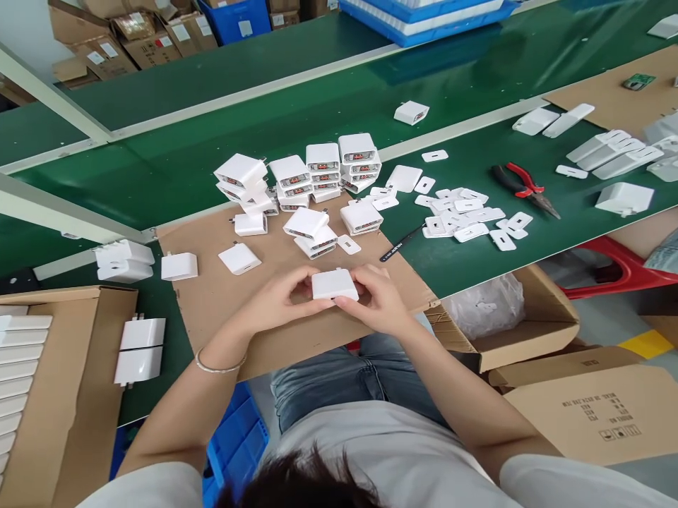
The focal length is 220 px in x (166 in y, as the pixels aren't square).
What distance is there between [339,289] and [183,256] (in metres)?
0.286

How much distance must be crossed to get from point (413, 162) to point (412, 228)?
0.664 ft

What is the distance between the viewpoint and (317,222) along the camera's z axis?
318 mm

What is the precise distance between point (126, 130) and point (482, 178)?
871 millimetres

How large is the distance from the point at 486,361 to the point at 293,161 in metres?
0.876

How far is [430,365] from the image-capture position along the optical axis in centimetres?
29.9

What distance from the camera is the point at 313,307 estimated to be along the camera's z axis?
0.804 feet

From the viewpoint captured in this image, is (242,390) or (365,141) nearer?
(365,141)

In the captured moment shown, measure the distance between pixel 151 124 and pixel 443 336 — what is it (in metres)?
1.159

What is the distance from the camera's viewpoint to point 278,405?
1.438 feet

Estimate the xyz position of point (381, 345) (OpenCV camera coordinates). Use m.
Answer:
(0.087, 0.255, 0.476)

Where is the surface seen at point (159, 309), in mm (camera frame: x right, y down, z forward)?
(-303, 125, 338)

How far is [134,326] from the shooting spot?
0.985ft

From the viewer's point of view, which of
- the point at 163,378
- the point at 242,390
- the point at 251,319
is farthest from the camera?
the point at 242,390

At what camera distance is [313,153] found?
336 mm

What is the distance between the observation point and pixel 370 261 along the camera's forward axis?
382 millimetres

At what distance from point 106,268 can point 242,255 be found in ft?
0.724

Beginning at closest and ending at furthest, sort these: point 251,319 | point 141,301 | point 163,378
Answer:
point 251,319 < point 163,378 < point 141,301

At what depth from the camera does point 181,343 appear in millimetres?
316

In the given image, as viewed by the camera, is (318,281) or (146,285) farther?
(146,285)

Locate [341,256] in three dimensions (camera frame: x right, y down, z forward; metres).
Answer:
(0.002, 0.005, 0.383)

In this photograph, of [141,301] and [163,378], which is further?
[141,301]

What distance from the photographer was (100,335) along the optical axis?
263 millimetres
